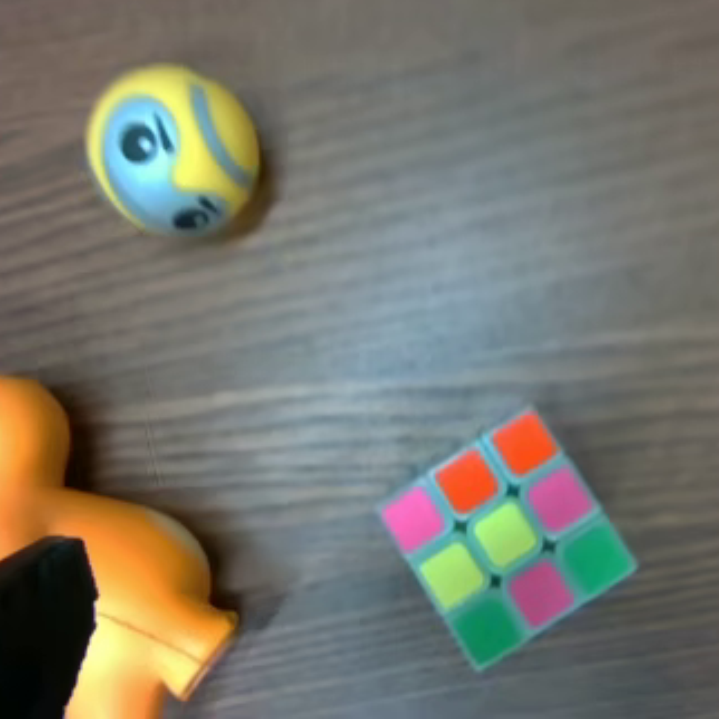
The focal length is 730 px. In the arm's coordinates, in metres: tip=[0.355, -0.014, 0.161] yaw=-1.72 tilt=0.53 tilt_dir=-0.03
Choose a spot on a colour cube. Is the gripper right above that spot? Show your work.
Colour cube: pixel (499, 525)
Where the gripper would land: (453, 473)
Offset right in the picture ~ 0.013 m
Offset up in the picture ~ -0.015 m
Picture right, in the arm's axes = (cos(yaw), sin(yaw)) = (cos(-1.72), sin(-1.72)) = (-0.149, -0.989)
Picture up, in the arm's axes = (-sin(yaw), cos(yaw)) = (0.989, -0.149)
Move = offset right * picture right + offset up * picture up = 0.013 * (-0.149, -0.989) + (-0.015) * (0.989, -0.149) = (-0.017, -0.011) m
Goal = tip + move = (0.355, -0.014) + (-0.017, -0.011) = (0.338, -0.025) m
Length of the move = sqrt((-0.017)**2 + (-0.011)**2) = 0.02025 m
Lined up (within 0.02 m)? 0.02025 >= 0.02, so no
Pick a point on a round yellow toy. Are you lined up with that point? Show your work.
Round yellow toy: pixel (170, 139)
Where the gripper would land: (453, 473)
Offset right in the picture ~ -0.091 m
Offset up in the picture ~ 0.103 m
Picture right, in the arm's axes = (cos(yaw), sin(yaw)) = (cos(-1.72), sin(-1.72)) = (-0.149, -0.989)
Picture up, in the arm's axes = (-sin(yaw), cos(yaw)) = (0.989, -0.149)
Move = offset right * picture right + offset up * picture up = -0.091 * (-0.149, -0.989) + 0.103 * (0.989, -0.149) = (0.115, 0.075) m
Goal = tip + move = (0.355, -0.014) + (0.115, 0.075) = (0.470, 0.061) m
Length of the move = sqrt(0.115**2 + 0.075**2) = 0.137 m
Lined up (within 0.02 m)? 0.137 >= 0.02, so no
